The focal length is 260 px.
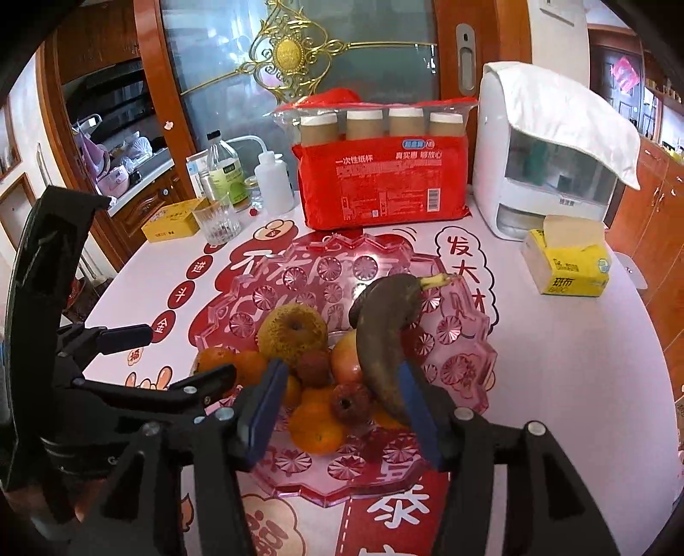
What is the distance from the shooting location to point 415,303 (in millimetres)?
234

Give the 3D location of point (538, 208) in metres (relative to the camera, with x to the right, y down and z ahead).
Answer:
(0.292, -0.127, 0.294)

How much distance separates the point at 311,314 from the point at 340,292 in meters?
0.076

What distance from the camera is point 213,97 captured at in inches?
17.06

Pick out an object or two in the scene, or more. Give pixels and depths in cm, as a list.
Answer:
- small red fruit (351, 402): 17.0 cm

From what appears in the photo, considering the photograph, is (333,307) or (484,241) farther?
(484,241)

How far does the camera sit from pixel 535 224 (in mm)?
326

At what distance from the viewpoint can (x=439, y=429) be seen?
0.071 meters

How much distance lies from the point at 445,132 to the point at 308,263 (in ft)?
0.943

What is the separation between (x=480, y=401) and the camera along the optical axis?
0.523 feet

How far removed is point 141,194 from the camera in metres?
1.067

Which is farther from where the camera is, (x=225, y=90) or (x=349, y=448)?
(x=225, y=90)

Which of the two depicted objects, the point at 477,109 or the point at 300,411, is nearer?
the point at 300,411

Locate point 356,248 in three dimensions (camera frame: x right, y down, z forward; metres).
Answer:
(0.016, -0.054, 0.303)

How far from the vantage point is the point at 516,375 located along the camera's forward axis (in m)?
0.230

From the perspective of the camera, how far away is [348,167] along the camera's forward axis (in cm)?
35.0

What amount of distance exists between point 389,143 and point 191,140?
1.709ft

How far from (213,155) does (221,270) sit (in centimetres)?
26.7
